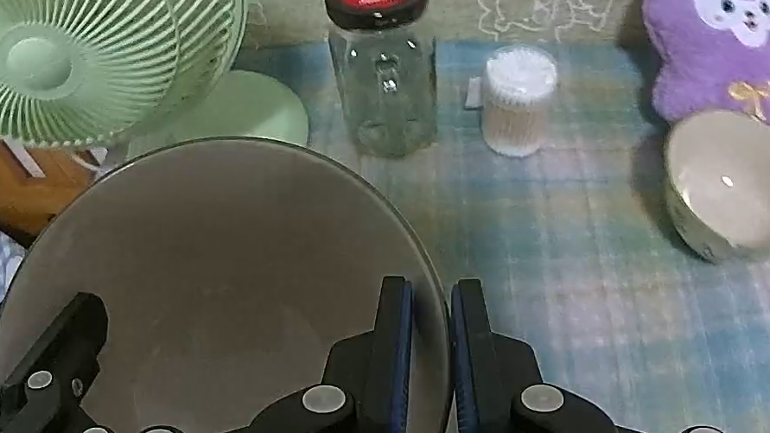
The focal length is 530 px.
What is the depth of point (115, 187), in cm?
13.5
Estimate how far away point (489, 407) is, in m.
0.076
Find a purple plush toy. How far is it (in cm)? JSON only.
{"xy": [725, 18], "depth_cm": 35.5}
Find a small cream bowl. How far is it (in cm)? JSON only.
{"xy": [742, 187], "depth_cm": 35.6}
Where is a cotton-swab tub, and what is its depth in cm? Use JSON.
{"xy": [518, 105], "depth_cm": 38.1}
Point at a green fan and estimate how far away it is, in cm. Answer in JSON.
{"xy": [60, 18], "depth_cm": 19.5}
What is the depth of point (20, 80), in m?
0.207
